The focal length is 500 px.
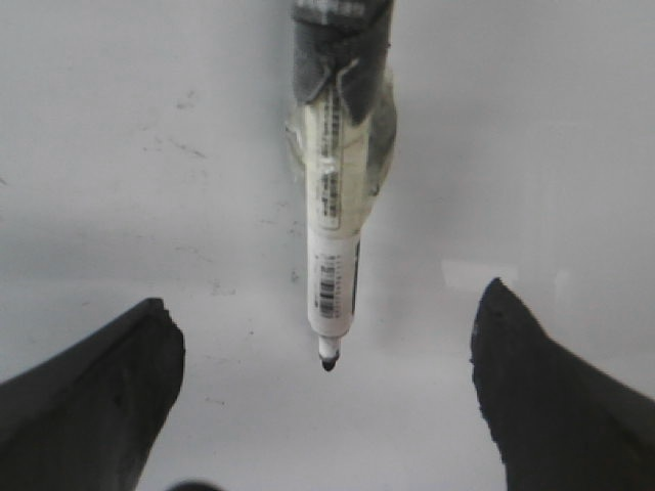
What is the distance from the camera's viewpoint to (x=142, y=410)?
0.10m

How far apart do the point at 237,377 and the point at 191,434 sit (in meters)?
0.04

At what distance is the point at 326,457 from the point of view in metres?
0.22

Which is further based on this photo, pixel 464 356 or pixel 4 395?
pixel 464 356

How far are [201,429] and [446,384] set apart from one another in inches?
4.01

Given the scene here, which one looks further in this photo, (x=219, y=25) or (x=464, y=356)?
(x=464, y=356)

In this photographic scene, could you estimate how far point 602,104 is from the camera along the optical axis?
13.3cm

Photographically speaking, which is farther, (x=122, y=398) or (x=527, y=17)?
(x=527, y=17)

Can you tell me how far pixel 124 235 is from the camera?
154mm

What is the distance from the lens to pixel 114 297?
0.17 m

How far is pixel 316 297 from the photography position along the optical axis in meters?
0.14

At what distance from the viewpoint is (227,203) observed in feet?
0.49

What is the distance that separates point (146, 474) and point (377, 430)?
0.11m

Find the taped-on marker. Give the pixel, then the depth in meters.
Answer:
(333, 235), 0.125 meters

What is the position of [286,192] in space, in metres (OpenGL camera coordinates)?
(-0.012, 0.009, -0.147)

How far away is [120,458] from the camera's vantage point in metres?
0.09

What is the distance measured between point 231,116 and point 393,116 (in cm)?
4.3

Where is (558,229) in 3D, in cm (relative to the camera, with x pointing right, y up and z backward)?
(7.1, -0.2, -15.5)
